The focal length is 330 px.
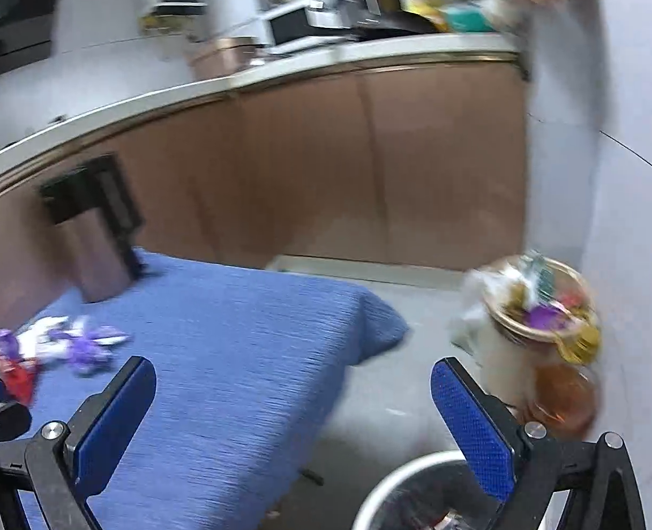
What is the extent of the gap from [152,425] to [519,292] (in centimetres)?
70.1

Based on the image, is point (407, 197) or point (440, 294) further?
point (440, 294)

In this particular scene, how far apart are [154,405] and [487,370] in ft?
2.340

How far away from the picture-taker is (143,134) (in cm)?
71.6

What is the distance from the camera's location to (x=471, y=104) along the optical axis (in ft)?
2.440

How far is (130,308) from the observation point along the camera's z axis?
46.1 centimetres

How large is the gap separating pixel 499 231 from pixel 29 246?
1212 millimetres

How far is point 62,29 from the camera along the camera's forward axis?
2.421 feet

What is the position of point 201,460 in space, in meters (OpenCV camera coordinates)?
(-0.102, 0.167, 0.230)

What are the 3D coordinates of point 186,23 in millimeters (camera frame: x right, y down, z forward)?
(-690, -1266, 1263)

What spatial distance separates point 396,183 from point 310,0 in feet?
2.485

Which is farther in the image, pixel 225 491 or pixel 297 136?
pixel 297 136

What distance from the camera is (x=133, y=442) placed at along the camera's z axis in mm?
246

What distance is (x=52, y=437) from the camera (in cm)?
5.1

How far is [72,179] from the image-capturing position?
41.1 cm

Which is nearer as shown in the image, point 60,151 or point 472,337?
point 60,151

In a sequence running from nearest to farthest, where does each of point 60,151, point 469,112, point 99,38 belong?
point 60,151
point 469,112
point 99,38

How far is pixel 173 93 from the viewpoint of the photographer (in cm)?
76.5

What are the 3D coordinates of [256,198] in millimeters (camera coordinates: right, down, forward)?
(-252, -243, 1171)

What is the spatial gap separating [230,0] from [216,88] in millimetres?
890

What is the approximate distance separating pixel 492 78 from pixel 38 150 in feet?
3.558

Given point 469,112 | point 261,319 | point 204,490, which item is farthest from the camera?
point 469,112

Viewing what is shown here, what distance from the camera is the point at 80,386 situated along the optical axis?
316 millimetres
